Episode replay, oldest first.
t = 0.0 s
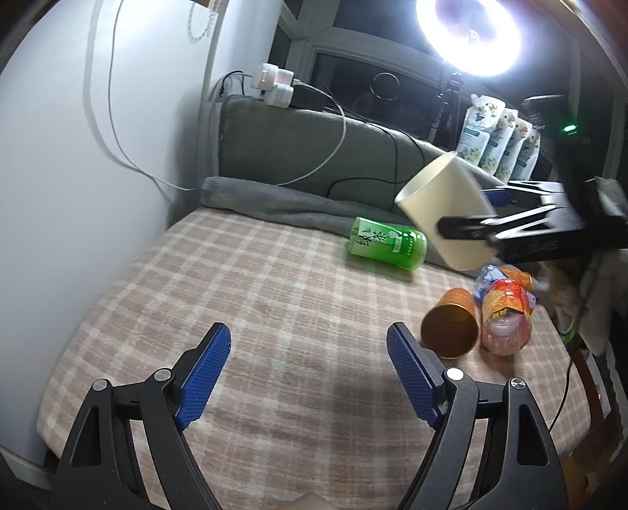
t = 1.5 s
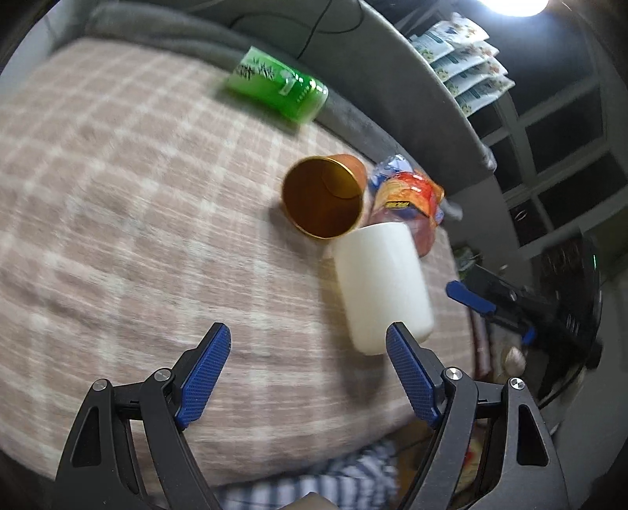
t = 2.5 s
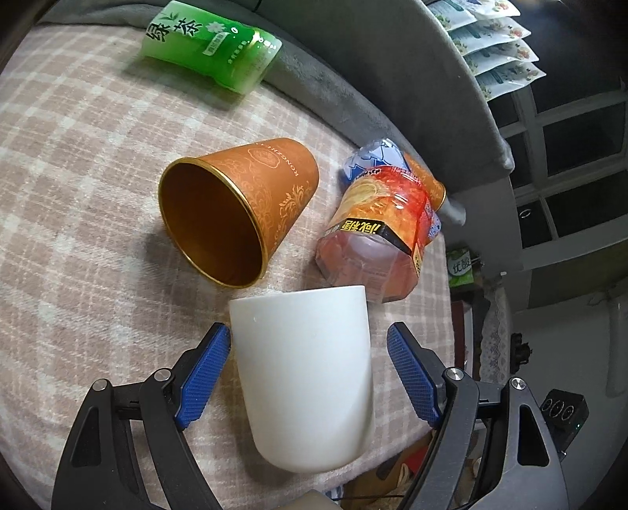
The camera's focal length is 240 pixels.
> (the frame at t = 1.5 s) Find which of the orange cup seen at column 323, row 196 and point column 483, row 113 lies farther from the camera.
point column 483, row 113
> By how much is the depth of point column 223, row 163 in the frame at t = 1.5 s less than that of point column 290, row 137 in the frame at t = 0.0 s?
0.190 meters
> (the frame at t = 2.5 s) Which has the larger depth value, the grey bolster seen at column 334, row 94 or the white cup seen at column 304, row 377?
the grey bolster
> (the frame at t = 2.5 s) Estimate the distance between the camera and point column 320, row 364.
0.091 meters
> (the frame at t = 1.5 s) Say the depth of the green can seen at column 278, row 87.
0.219 meters
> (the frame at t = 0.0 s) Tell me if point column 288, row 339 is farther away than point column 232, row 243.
no
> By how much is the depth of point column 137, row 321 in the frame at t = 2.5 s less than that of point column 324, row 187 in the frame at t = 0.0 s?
0.319 meters
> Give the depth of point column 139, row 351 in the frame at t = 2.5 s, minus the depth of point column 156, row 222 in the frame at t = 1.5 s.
-0.035 meters
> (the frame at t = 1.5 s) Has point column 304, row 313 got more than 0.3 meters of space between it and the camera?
no
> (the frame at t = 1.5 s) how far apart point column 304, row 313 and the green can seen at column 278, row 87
0.239 meters
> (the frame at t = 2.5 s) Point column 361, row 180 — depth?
0.187 meters
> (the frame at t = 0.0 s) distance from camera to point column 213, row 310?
0.235 meters
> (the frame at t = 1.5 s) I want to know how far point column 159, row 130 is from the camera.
0.153 meters
